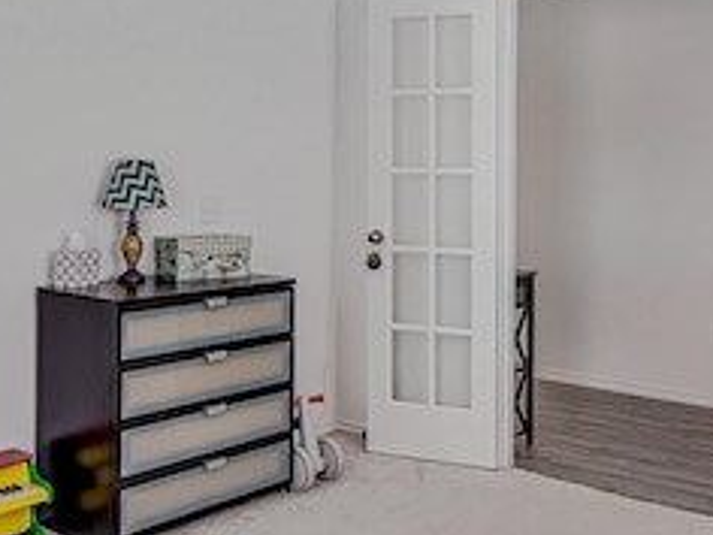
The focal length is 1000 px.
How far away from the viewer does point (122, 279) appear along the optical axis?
3.93m

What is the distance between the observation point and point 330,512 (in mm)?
3953

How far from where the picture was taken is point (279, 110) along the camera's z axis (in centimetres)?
467

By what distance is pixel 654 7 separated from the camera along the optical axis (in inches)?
222

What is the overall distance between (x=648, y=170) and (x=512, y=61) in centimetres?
185

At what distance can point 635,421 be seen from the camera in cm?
525

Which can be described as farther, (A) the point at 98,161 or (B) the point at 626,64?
(B) the point at 626,64

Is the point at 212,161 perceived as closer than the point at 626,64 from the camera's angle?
Yes

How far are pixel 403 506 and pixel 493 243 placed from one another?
116 cm

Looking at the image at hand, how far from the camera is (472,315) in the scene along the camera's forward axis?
4436 mm

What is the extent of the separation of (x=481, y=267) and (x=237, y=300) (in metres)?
1.10

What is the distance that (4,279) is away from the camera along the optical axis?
3.77 m

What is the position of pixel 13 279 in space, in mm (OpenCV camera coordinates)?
(-1236, 29, 3793)

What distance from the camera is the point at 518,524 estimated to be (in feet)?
12.4

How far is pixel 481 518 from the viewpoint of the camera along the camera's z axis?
384 cm

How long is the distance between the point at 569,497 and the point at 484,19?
2.03m

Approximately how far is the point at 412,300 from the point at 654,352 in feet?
6.31

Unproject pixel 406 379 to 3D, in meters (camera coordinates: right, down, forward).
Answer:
(0.24, 0.50, 4.70)

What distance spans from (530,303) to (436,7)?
152 cm

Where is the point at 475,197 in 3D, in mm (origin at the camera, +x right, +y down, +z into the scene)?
(533, -313, 4367)

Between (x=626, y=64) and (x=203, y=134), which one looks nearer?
(x=203, y=134)
